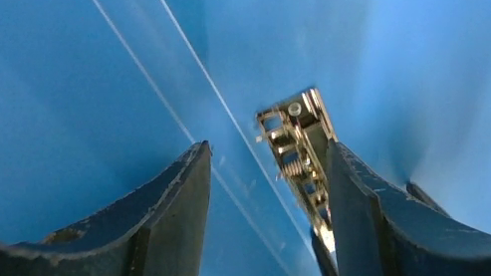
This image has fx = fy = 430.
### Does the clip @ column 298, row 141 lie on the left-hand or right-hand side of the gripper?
Right

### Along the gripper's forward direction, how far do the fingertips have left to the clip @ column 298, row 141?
1.2 in

